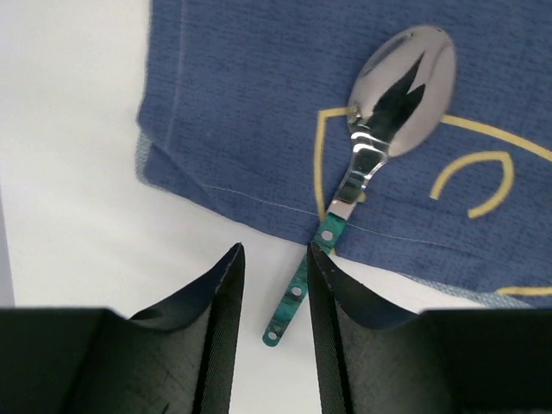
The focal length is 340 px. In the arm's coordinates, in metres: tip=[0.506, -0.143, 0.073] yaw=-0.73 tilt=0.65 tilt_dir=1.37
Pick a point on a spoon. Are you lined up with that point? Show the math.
Spoon: at (399, 99)
Where the gripper would land if lowered straight down: (308, 211)
Gap right in the picture ≈ 0.045 m
Gap up in the picture ≈ 0.063 m
Picture right, in the arm's axes = (cos(yaw), sin(yaw)) = (cos(-0.73), sin(-0.73)) = (0.745, -0.667)
Picture up, in the arm's axes = (-sin(yaw), cos(yaw)) = (0.667, 0.745)
Move = gap right × picture right + gap up × picture up = 0.045 × (0.745, -0.667) + 0.063 × (0.667, 0.745) = (0.076, 0.017) m
Target = tip + move = (0.506, -0.143) + (0.076, 0.017) = (0.582, -0.126) m
Length of the move = √(0.076² + 0.017²) = 0.078 m
Lined up (within 0.02 m)? 0.078 ≥ 0.02, so no
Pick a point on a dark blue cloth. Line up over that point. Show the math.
Dark blue cloth: at (244, 72)
Where the gripper would land if lowered straight down: (308, 211)
Gap right in the picture ≈ -0.036 m
Gap up in the picture ≈ 0.076 m
Picture right, in the arm's axes = (cos(yaw), sin(yaw)) = (cos(-0.73), sin(-0.73)) = (0.745, -0.667)
Picture up, in the arm's axes = (-sin(yaw), cos(yaw)) = (0.667, 0.745)
Move = gap right × picture right + gap up × picture up = -0.036 × (0.745, -0.667) + 0.076 × (0.667, 0.745) = (0.024, 0.081) m
Target = tip + move = (0.506, -0.143) + (0.024, 0.081) = (0.530, -0.062) m
Length of the move = √(0.024² + 0.081²) = 0.084 m
Already lined up (within 0.02 m)? 0.084 ≥ 0.02, so no
